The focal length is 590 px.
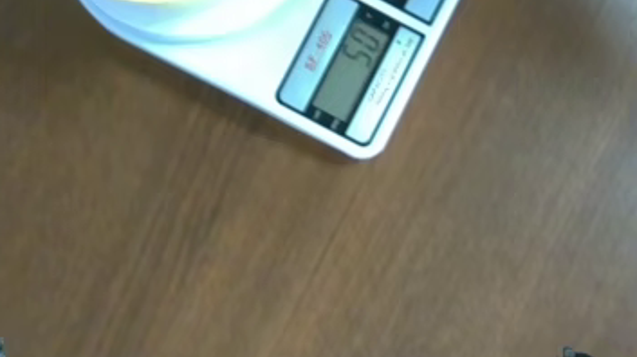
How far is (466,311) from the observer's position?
0.316 meters

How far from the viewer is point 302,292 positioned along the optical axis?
1.040 ft

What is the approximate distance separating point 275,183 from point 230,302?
0.069 metres

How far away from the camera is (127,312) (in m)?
0.317

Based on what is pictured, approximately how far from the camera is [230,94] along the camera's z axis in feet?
1.017

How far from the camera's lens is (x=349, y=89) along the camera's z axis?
1.006ft

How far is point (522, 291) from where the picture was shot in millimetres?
316

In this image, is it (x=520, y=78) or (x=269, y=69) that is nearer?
(x=269, y=69)

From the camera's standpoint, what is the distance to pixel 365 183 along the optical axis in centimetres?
32.1

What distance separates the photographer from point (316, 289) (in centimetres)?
31.7

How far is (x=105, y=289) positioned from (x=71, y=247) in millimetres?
30

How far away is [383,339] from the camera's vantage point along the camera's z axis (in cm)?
31.5

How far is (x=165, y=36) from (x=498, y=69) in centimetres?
18.0

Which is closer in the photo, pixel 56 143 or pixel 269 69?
pixel 269 69

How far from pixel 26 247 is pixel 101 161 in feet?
0.212

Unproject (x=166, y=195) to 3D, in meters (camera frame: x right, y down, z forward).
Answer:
(-0.084, 0.009, 0.322)

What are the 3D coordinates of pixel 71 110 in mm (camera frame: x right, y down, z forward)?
(-141, -39, 326)

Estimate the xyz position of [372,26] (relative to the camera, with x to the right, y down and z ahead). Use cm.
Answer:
(2.8, -8.0, 30.9)

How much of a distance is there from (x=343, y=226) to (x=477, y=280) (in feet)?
0.250

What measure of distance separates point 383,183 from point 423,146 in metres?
0.029
